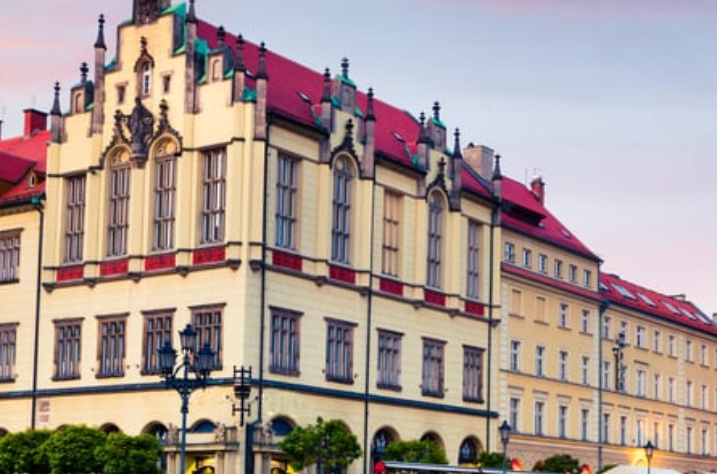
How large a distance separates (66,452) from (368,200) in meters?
15.5

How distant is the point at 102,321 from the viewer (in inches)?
2267

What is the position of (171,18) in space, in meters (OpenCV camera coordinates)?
(-7.25, -8.52, 57.03)

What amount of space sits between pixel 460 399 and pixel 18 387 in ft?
61.2

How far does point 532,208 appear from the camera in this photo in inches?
2939

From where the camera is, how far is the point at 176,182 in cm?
5581

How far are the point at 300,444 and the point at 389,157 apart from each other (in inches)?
556

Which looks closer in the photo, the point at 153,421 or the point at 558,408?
the point at 153,421

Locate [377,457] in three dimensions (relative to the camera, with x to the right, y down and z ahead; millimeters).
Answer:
(786, 8835, 57696)

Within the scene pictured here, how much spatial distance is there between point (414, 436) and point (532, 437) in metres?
11.8

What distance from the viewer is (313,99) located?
59768 mm

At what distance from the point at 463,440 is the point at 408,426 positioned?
15.3ft

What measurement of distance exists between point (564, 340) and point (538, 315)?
317 centimetres

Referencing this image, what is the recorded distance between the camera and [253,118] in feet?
175

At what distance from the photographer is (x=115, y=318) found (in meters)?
57.1

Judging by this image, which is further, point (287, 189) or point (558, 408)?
point (558, 408)

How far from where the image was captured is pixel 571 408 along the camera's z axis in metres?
74.0

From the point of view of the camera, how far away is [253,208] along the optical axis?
173 ft

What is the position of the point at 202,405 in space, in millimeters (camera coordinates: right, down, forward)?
(-5660, 6139, 52884)

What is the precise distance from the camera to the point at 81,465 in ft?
168
